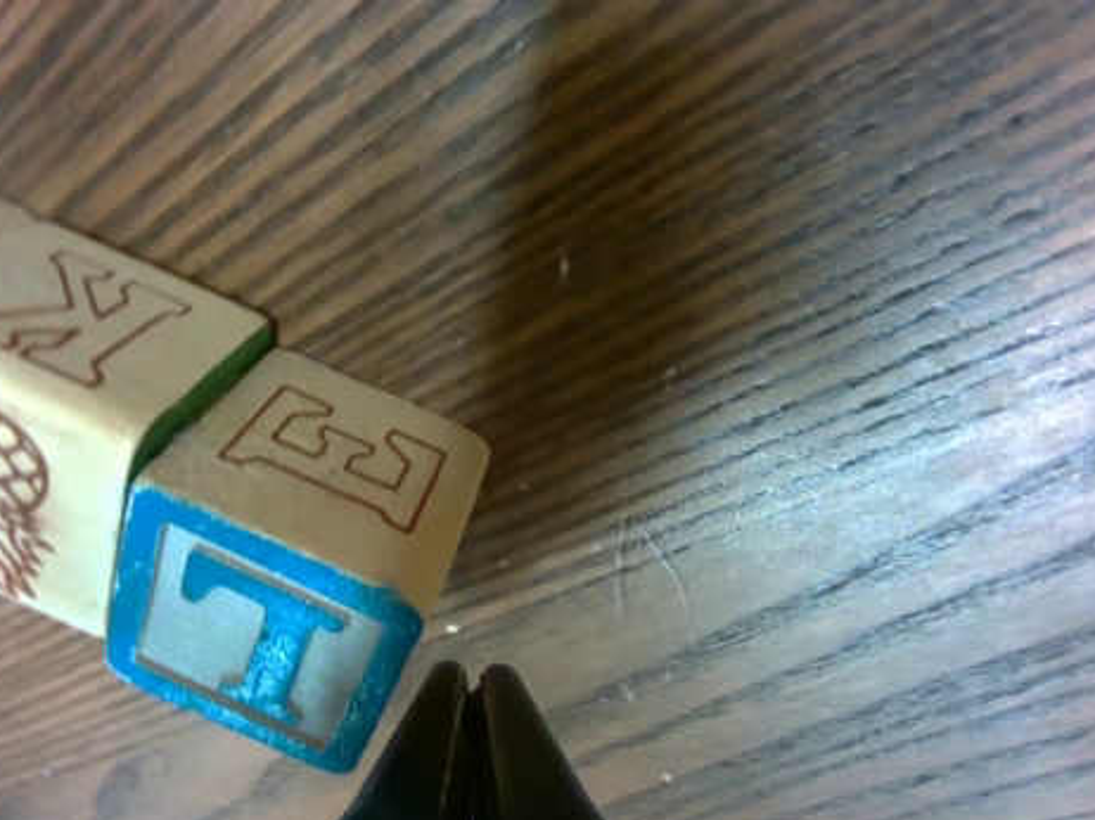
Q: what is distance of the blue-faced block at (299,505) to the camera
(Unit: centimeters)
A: 7.8 centimeters
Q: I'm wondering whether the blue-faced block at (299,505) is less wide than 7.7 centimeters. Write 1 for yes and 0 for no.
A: 1
